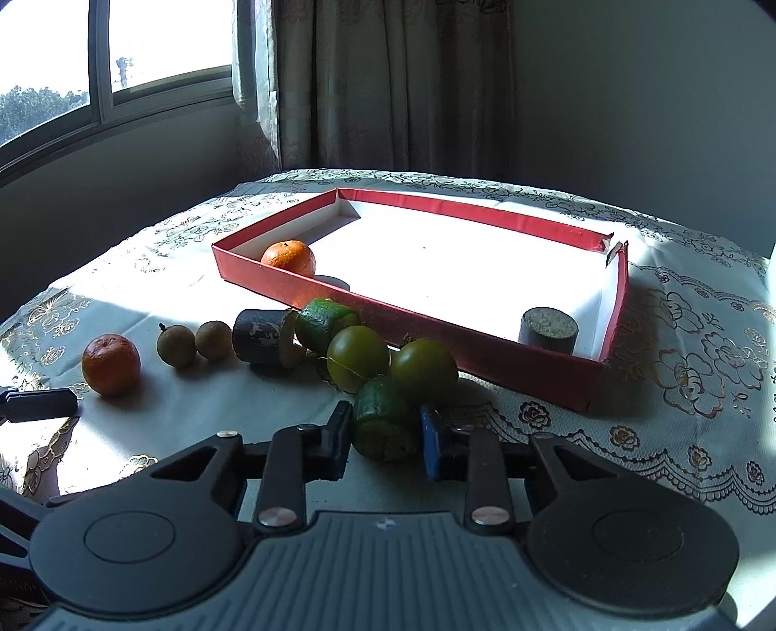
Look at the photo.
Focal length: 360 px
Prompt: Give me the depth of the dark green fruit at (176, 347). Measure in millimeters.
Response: 206 millimeters

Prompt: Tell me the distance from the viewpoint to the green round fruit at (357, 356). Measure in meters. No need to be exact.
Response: 0.18 meters

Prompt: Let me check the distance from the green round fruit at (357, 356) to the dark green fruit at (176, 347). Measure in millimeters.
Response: 123 millimeters

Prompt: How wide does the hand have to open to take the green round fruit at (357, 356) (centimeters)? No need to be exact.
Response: 3 centimeters

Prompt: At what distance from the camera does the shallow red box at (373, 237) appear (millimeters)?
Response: 357 millimeters

